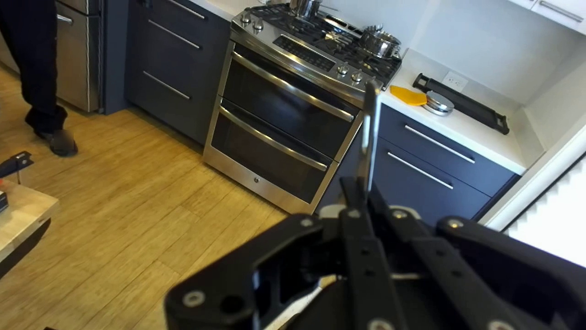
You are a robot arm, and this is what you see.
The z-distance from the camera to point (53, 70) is 1.68 metres.
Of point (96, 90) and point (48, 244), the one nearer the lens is point (48, 244).
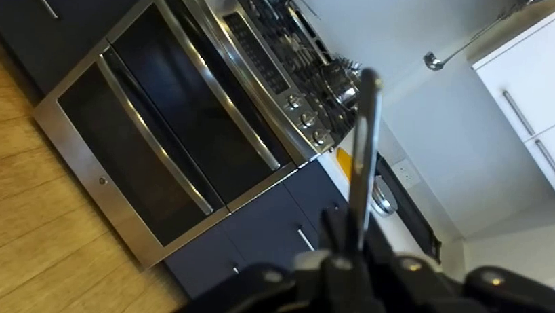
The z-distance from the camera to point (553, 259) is 1.66 metres.
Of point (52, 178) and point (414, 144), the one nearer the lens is point (52, 178).
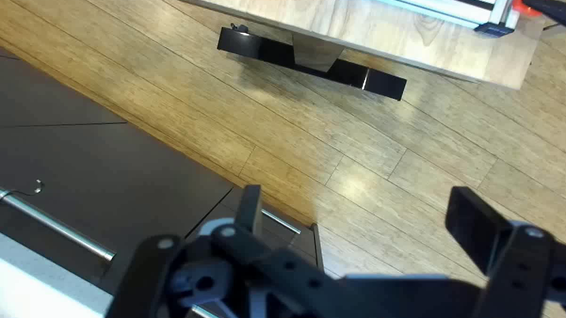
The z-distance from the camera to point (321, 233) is 1.25 metres.
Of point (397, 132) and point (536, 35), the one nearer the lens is point (536, 35).
